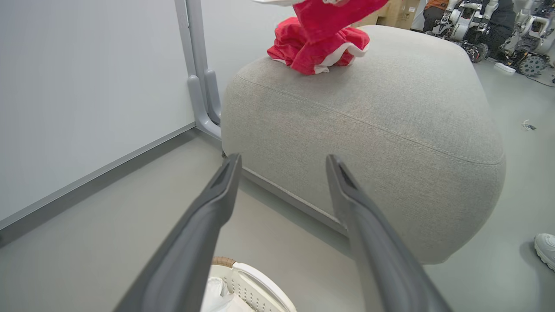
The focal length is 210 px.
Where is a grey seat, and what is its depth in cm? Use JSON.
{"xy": [392, 112], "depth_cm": 34.0}
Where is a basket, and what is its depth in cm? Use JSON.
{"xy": [255, 288], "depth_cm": 31.0}
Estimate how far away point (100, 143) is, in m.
0.506
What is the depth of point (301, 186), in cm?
43.7
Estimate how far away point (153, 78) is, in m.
0.553
